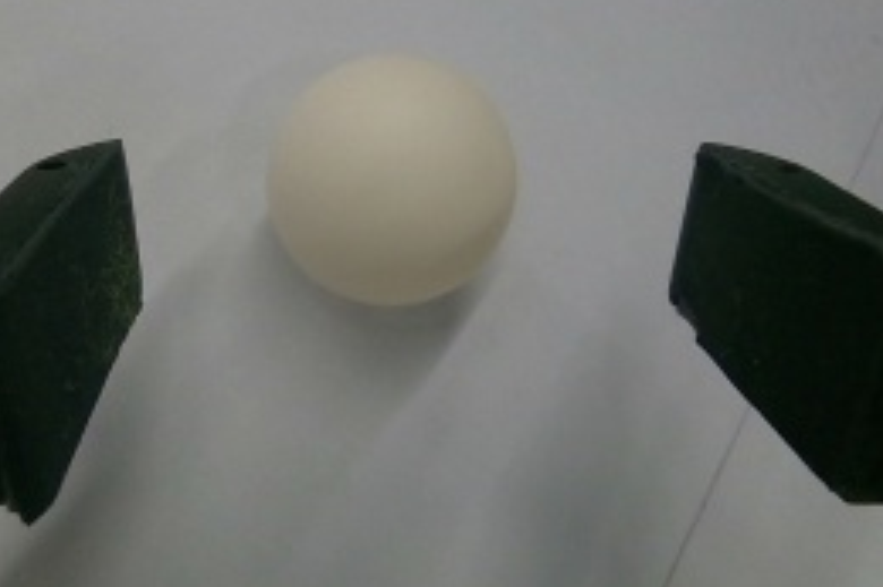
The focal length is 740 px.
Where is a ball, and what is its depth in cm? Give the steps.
Pixel: (395, 181)
Edges: (269, 179), (517, 179)
Size in pixels = 517 - 269 = 248 px
Physical size: about 3.7 cm
Distance from the camera = focal length * physical size / size in pixels = 740 * 3.7 / 248 = 11.0 cm
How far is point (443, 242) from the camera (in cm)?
10.2
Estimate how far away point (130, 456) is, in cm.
11.2
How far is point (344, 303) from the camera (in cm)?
13.0
